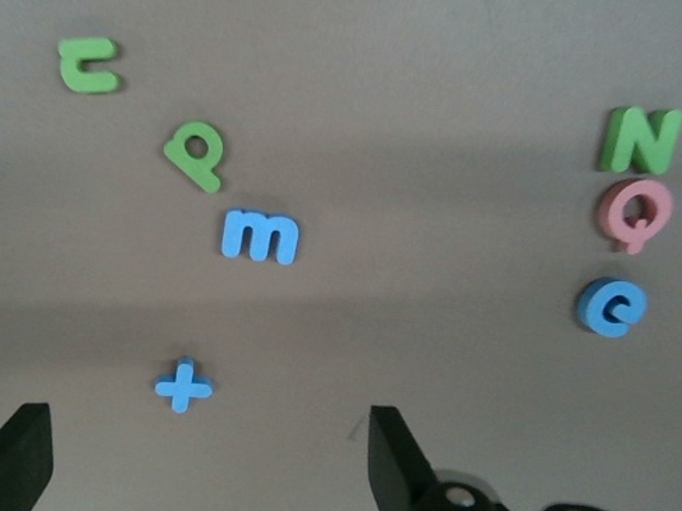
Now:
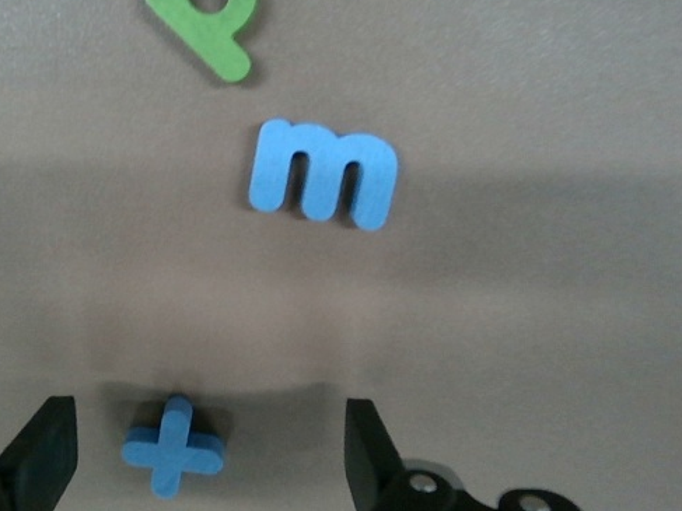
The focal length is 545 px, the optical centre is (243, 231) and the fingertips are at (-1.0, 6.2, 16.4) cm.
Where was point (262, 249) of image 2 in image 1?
[229, 276]
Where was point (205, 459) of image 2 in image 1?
[203, 389]
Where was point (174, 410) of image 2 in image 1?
[183, 364]
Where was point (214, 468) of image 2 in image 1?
[208, 393]
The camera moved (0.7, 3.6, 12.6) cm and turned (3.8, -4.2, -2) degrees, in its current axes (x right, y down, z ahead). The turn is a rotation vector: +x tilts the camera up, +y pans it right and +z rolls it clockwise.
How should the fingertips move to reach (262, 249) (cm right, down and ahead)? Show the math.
Same point in image 1: (229, 276)
Lens distortion: small
With the camera's turn undone = (229, 276) rotated by (-3.8, 4.2, 2) degrees = (267, 313)
Disparity in y = 313 − 249 = 64 px
Pixels from centre = 313 − 231 = 82 px
Depth = (focal length × move down − pixels from centre × move ahead) / disparity = (545 × 3.6 − 82 × 12.6) / 64 = (1962 − 1033.2) / 64 = 928.8 / 64 = 14.5 cm
Right of the camera = (x − centre x) × depth / focal length = (262 − 243) × 14.5 / 545 = 0.5 cm
Down from the camera = (y − centre y) × depth / focal length = (249 − 231) × 14.5 / 545 = 0.5 cm
From the fingertips = (right, down, depth) − fingertips = (0.5, 0.5, 14.5) − (-1.0, 6.2, 16.4) = (1.5, -5.7, -1.9) cm
Is that point where the fingertips would close? no
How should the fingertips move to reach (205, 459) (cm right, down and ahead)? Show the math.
Same point in image 1: (203, 389)
Lens distortion: small
With the camera's turn undone = (203, 389) rotated by (-3.8, 4.2, 2) degrees = (236, 428)
Disparity in x = 236 − 205 = 31 px
Pixels from centre = 236 − 243 = -7 px
Depth = (focal length × move right − pixels from centre × move ahead) / disparity = (545 × 0.7 − (-7) × 12.6) / 31 = (381.5 − (-88.2)) / 31 = 469.7 / 31 = 15.2 cm
Right of the camera = (x − centre x) × depth / focal length = (205 − 243) × 15.2 / 545 = -1.1 cm
Down from the camera = (y − centre y) × depth / focal length = (459 − 231) × 15.2 / 545 = 6.4 cm
From the fingertips = (right, down, depth) − fingertips = (-1.1, 6.4, 15.2) − (-1.0, 6.2, 16.4) = (-0.1, 0.2, -1.2) cm
Is that point where the fingertips would close? yes
